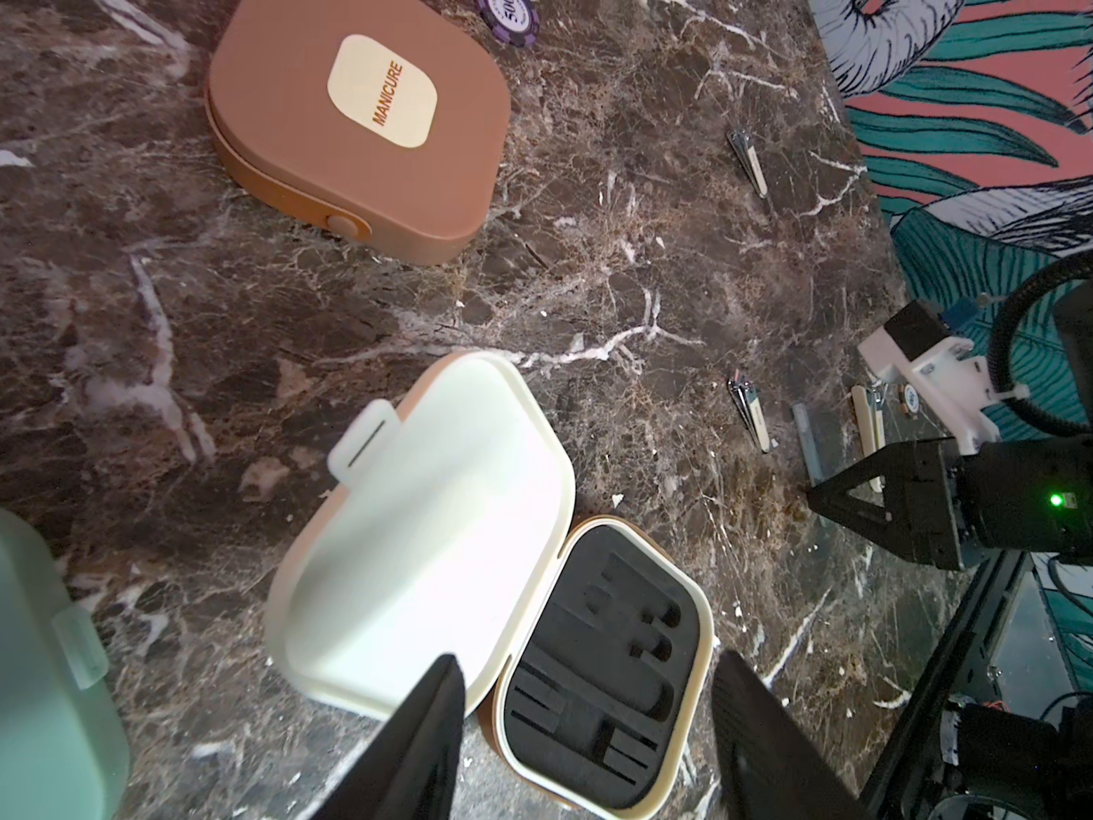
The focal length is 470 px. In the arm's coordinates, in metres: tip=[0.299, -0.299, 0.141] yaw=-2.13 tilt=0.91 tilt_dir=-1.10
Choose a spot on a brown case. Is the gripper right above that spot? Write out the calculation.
Brown case: pixel (388, 177)
Spot straight below the gripper: (443, 622)
Offset right in the image ≈ -0.034 m
Offset up in the image ≈ 0.160 m
Image right, in the arm's axes = (cos(yaw), sin(yaw)) = (cos(-2.13), sin(-2.13)) = (-0.531, -0.848)
Image up, in the arm's axes = (-sin(yaw), cos(yaw)) = (0.848, -0.531)
Move = offset right · image right + offset up · image up = -0.034 · (-0.531, -0.848) + 0.160 · (0.848, -0.531) = (0.154, -0.056) m
Goal = tip + move = (0.299, -0.299) + (0.154, -0.056) = (0.453, -0.355) m
Length of the move = √(0.154² + (-0.056)²) = 0.164 m
Lined up (within 0.02 m)? 0.164 ≥ 0.02, so no
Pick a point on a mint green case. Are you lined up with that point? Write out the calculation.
Mint green case: pixel (23, 732)
Spot straight below the gripper: (443, 622)
Offset right in the image ≈ -0.100 m
Offset up in the image ≈ -0.018 m
Image right, in the arm's axes = (cos(yaw), sin(yaw)) = (cos(-2.13), sin(-2.13)) = (-0.531, -0.848)
Image up, in the arm's axes = (-sin(yaw), cos(yaw)) = (0.848, -0.531)
Move = offset right · image right + offset up · image up = -0.100 · (-0.531, -0.848) + (-0.018) · (0.848, -0.531) = (0.038, 0.094) m
Goal = tip + move = (0.299, -0.299) + (0.038, 0.094) = (0.337, -0.205) m
Length of the move = √(0.038² + 0.094²) = 0.101 m
Lined up (within 0.02 m)? 0.101 ≥ 0.02, so no
